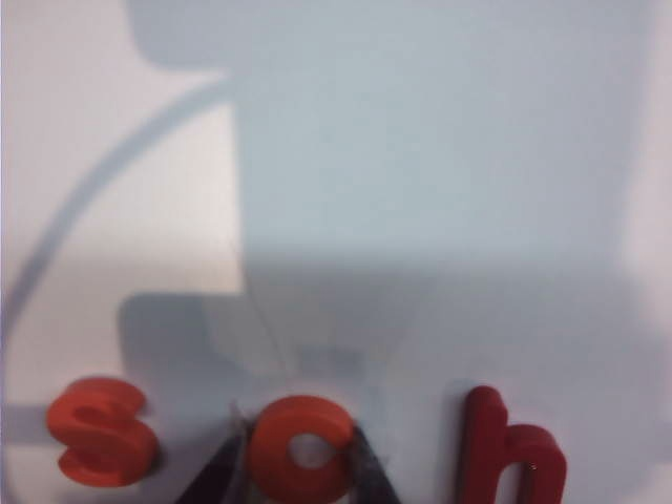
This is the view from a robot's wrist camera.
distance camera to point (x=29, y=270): 94mm
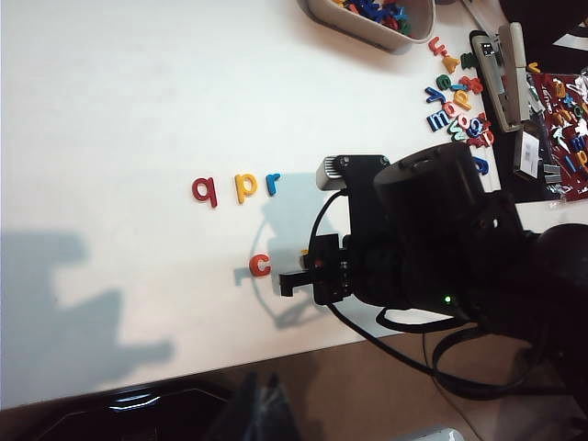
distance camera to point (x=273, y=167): 480mm
